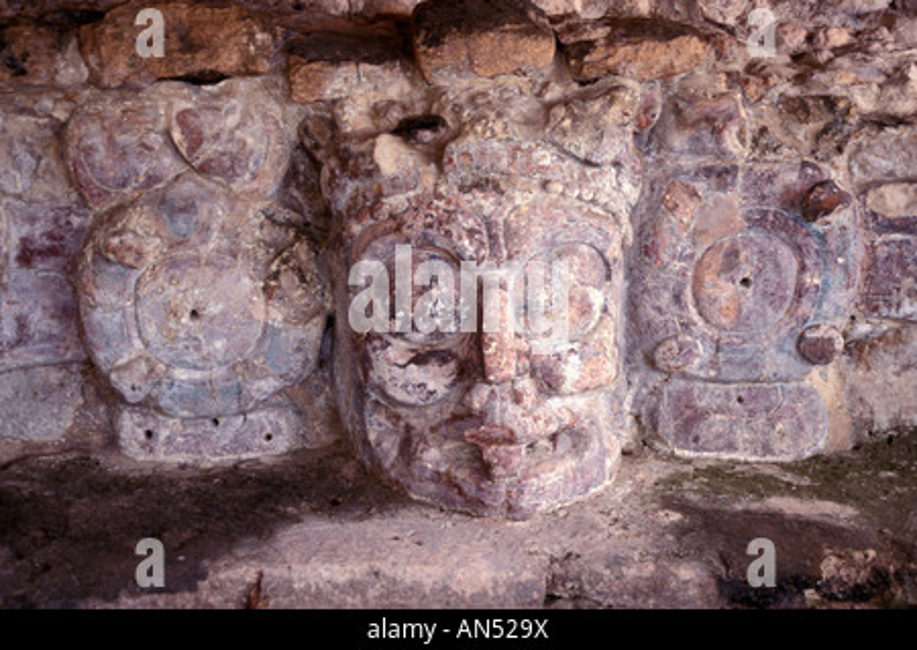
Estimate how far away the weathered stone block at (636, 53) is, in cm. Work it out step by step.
Endpoints: (564, 51), (711, 48)
True size ≈ 36.0 cm
Size in pixels = √((711 − 564)² + (51 − 48)²) = 147 px
Focal length ≈ 950 px
Distance from the camera = focal length × true size ÷ size in pixels = 950 × 36.0 ÷ 147 = 232.7 cm
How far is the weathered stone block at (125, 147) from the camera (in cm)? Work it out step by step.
Endpoints: (66, 166), (167, 130)
True size ≈ 27.4 cm
Size in pixels = √((167 − 66)² + (166 − 130)²) = 107 px
Distance from the camera = focal length × true size ÷ size in pixels = 950 × 27.4 ÷ 107 = 243.3 cm
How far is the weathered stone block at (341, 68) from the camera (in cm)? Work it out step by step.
Endpoints: (287, 70), (410, 59)
True size ≈ 30.5 cm
Size in pixels = √((410 − 287)² + (70 − 59)²) = 123 px
Distance from the camera = focal length × true size ÷ size in pixels = 950 × 30.5 ÷ 123 = 235.6 cm
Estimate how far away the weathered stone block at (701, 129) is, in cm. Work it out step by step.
Endpoints: (651, 130), (749, 130)
True size ≈ 25.7 cm
Size in pixels = 749 − 651 = 98 px
Distance from the camera = focal length × true size ÷ size in pixels = 950 × 25.7 ÷ 98 = 249.1 cm
